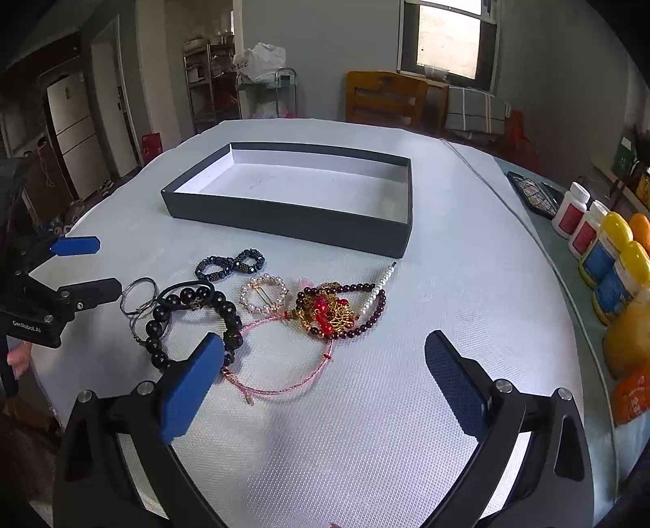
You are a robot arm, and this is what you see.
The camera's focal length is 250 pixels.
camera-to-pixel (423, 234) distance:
0.260 metres
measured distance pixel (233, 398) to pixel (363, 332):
0.104 metres
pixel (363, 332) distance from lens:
0.177 metres
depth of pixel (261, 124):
0.596 metres
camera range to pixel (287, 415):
0.136 metres
